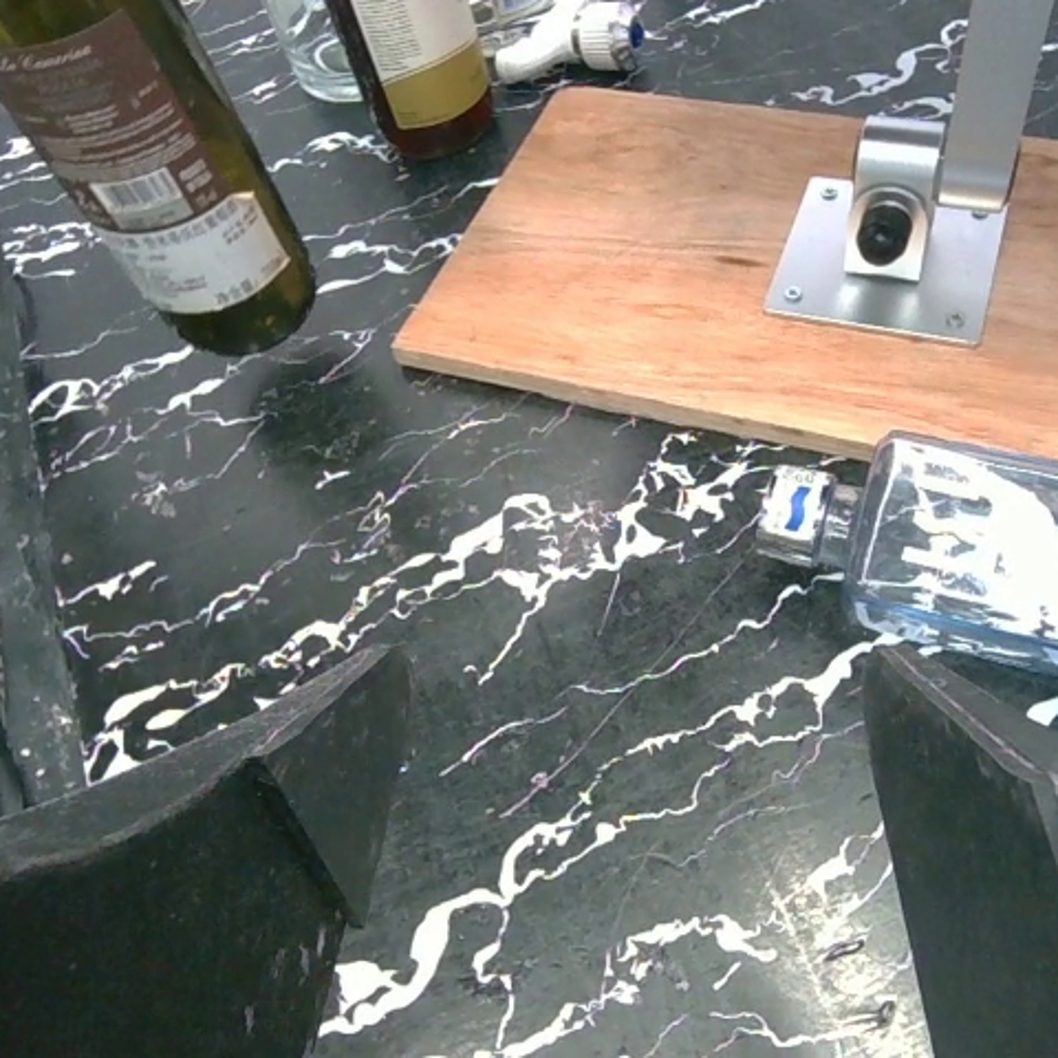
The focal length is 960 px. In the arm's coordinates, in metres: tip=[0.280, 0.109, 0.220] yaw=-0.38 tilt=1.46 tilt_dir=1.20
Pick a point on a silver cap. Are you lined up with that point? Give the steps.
Silver cap: pixel (792, 519)
Going straight down, the gripper lands at: (695, 936)
Error right in the picture ≈ 0.041 m
Error up in the picture ≈ 0.120 m
Picture right, in the arm's axes = (cos(yaw), sin(yaw)) = (cos(-0.38), sin(-0.38)) = (0.929, -0.371)
Picture up, in the arm's axes = (-sin(yaw), cos(yaw)) = (0.371, 0.929)
Move = error right * picture right + error up * picture up = 0.041 * (0.929, -0.371) + 0.120 * (0.371, 0.929) = (0.083, 0.096) m
Goal = tip + move = (0.280, 0.109) + (0.083, 0.096) = (0.363, 0.205) m
Distance to move = sqrt(0.083^2 + 0.096^2) = 0.127 m
Lined up (within 0.02 m)? 0.127 >= 0.02, so no
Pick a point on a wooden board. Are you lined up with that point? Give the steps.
Wooden board: pixel (589, 307)
Going straight down, the gripper lands at: (695, 936)
Error right in the picture ≈ -0.038 m
Error up in the picture ≈ 0.287 m
Picture right, in the arm's axes = (cos(yaw), sin(yaw)) = (cos(-0.38), sin(-0.38)) = (0.929, -0.371)
Picture up, in the arm's axes = (-sin(yaw), cos(yaw)) = (0.371, 0.929)
Move = error right * picture right + error up * picture up = -0.038 * (0.929, -0.371) + 0.287 * (0.371, 0.929) = (0.071, 0.281) m
Goal = tip + move = (0.280, 0.109) + (0.071, 0.281) = (0.351, 0.390) m
Distance to move = sqrt(0.071^2 + 0.281^2) = 0.290 m
Lined up (within 0.02 m)? 0.290 >= 0.02, so no
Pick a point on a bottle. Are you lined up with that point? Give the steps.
Bottle: pixel (98, 71)
Going straight down, the gripper lands at: (695, 936)
Error right in the picture ≈ -0.187 m
Error up in the picture ≈ 0.250 m
Picture right, in the arm's axes = (cos(yaw), sin(yaw)) = (cos(-0.38), sin(-0.38)) = (0.929, -0.371)
Picture up, in the arm's axes = (-sin(yaw), cos(yaw)) = (0.371, 0.929)
Move = error right * picture right + error up * picture up = -0.187 * (0.929, -0.371) + 0.250 * (0.371, 0.929) = (-0.081, 0.302) m
Goal = tip + move = (0.280, 0.109) + (-0.081, 0.302) = (0.199, 0.411) m
Distance to move = sqrt((-0.081)^2 + 0.302^2) = 0.313 m
Lined up (within 0.02 m)? 0.313 >= 0.02, so no
